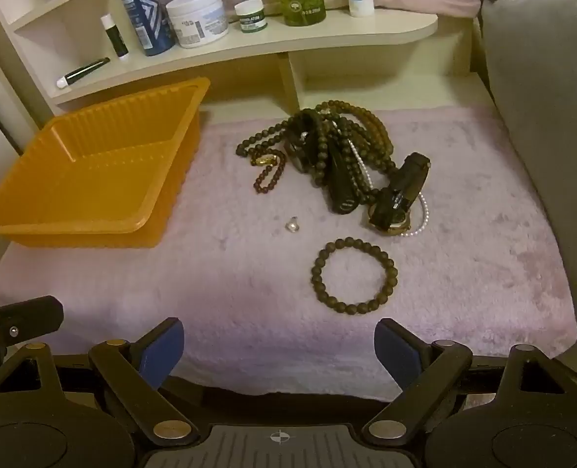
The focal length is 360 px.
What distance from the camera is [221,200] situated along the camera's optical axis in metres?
0.347

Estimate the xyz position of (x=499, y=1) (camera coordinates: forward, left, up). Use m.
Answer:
(0.298, -0.234, 0.255)

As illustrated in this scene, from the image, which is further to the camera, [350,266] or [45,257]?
[45,257]

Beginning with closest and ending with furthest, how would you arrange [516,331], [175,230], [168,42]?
[516,331] → [175,230] → [168,42]

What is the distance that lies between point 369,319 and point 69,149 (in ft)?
1.489

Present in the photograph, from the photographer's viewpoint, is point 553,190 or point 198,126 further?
point 198,126

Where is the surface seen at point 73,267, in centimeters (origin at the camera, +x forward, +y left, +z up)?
(33.4, 22.0, -3.5)

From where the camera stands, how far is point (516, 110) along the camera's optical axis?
293 mm

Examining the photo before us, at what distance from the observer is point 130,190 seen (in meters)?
0.385

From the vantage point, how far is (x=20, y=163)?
381 mm

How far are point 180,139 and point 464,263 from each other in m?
0.261

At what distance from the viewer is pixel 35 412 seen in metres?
0.052

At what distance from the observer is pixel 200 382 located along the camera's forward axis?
29.7cm

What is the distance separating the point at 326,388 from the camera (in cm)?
27.1

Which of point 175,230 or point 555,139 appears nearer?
point 555,139

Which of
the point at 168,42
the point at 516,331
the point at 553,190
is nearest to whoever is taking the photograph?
the point at 516,331

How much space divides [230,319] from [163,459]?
225 millimetres

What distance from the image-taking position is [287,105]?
0.435 m

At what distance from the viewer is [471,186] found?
0.985 ft

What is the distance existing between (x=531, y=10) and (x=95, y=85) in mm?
498

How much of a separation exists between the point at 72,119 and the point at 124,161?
11.0 centimetres

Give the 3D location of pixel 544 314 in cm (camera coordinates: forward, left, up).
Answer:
(22.1, -18.9, -6.0)

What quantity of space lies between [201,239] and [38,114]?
504mm
